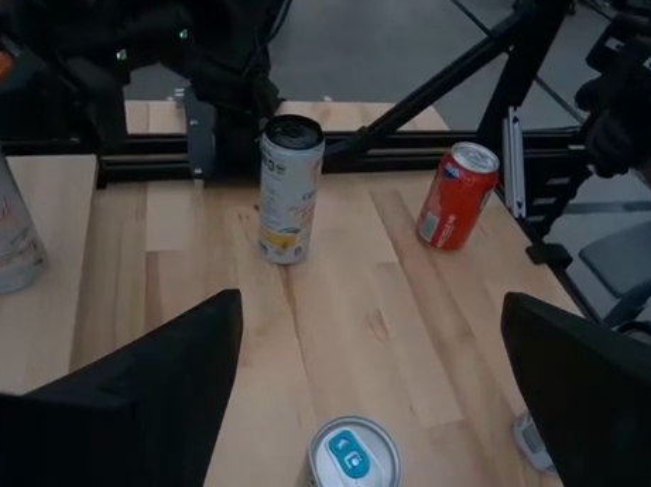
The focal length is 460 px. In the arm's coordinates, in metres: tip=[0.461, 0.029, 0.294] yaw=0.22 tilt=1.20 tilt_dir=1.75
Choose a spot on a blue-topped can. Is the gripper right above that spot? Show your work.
Blue-topped can: pixel (355, 456)
Where the gripper would land: below the picture
Error right in the picture ≈ 0.016 m
Error up in the picture ≈ 0.038 m
Picture right, in the arm's axes = (cos(yaw), sin(yaw)) = (cos(0.22), sin(0.22)) = (0.976, 0.218)
Picture up, in the arm's axes = (-sin(yaw), cos(yaw)) = (-0.218, 0.976)
Move = error right · picture right + error up · picture up = 0.016 · (0.976, 0.218) + 0.038 · (-0.218, 0.976) = (0.007, 0.041) m
New position = tip + move = (0.461, 0.029) + (0.007, 0.041) = (0.468, 0.070) m
Length of the move = √(0.007² + 0.041²) = 0.042 m
Lined up (within 0.02 m)? 0.042 ≥ 0.02, so no
